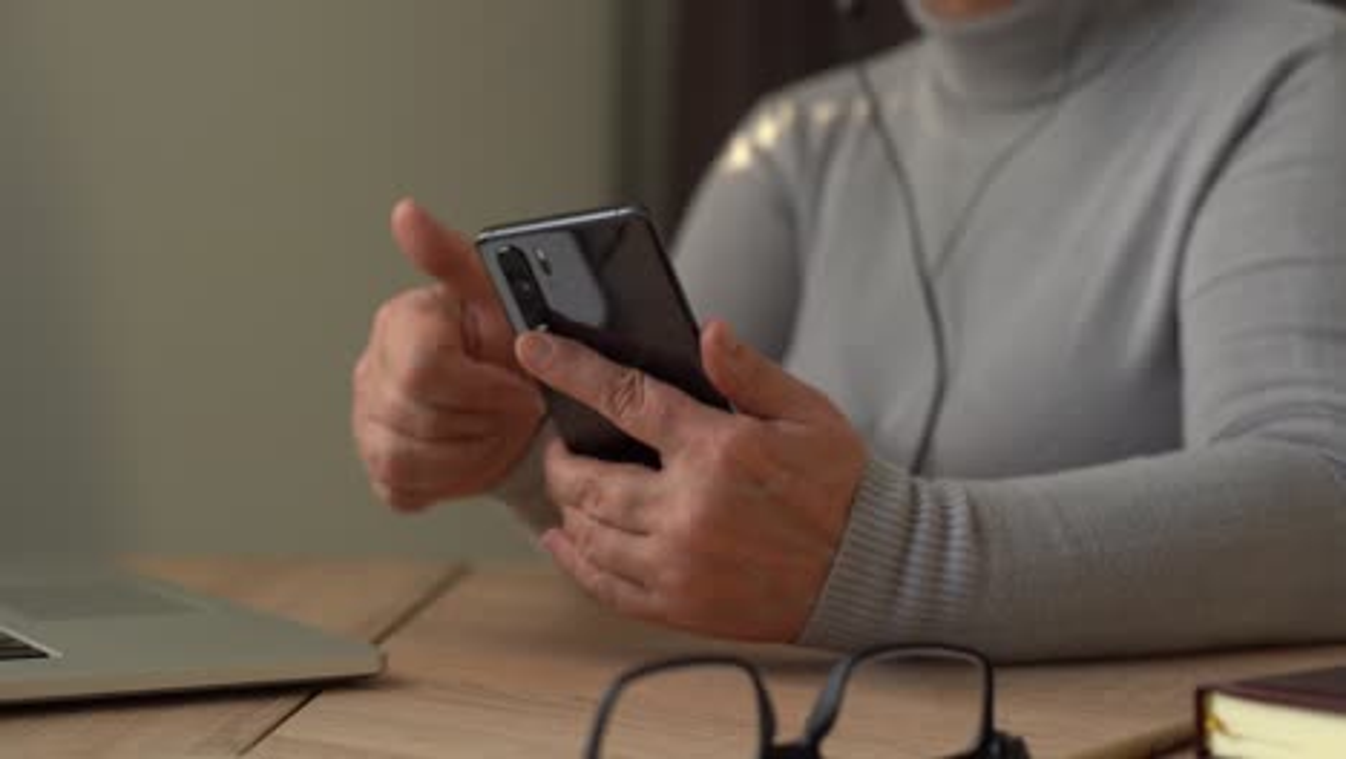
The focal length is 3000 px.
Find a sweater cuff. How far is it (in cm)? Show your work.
Pixel: (867, 564)
Edges: (841, 648), (895, 467)
Span in the image = √((895 − 841)² + (648 − 467)²) = 189 px
True span ≈ 9.8 cm
Distance = focal length × true span / span in the image = 3000 × 9.8 / 189 = 155.6 cm
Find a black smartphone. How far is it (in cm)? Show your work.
Pixel: (599, 309)
Edges: (545, 219), (657, 467)
Span in the image = √((657 − 545)² + (467 − 219)²) = 272 px
True span ≈ 13.8 cm
Distance = focal length × true span / span in the image = 3000 × 13.8 / 272 = 152.2 cm
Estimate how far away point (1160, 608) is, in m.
1.604
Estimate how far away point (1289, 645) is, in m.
1.673
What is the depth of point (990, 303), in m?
2.043
